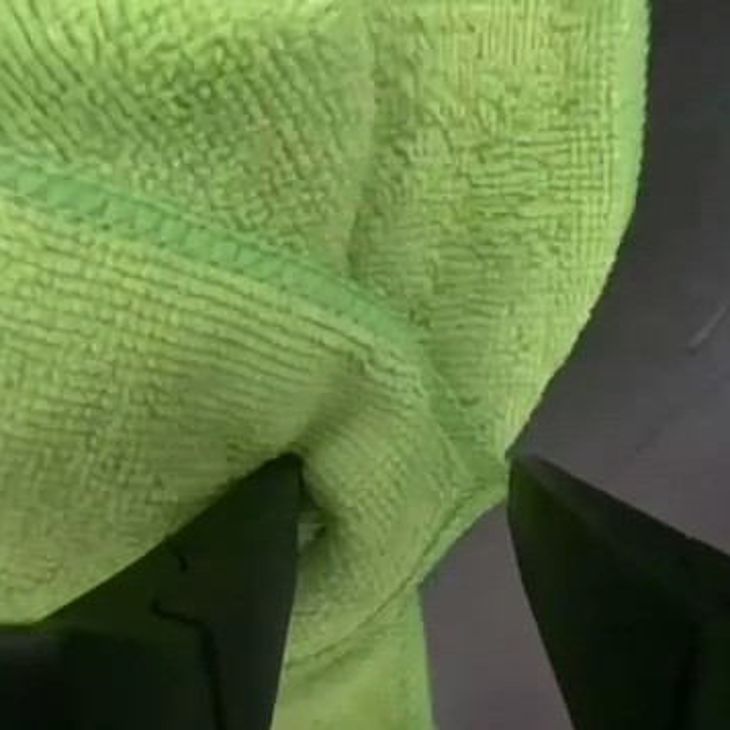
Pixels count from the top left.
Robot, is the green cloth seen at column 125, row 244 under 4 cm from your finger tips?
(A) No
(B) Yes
(A)

